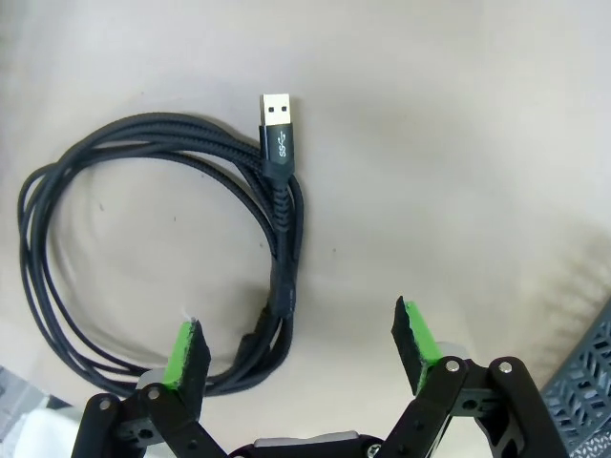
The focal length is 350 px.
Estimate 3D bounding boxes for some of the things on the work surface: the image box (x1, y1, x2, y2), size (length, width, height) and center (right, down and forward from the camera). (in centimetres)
- black coiled USB cable: [18, 94, 304, 397]; [19.4, 15.1, 3.0]; [-9.6, 2.5, 16.2] cm

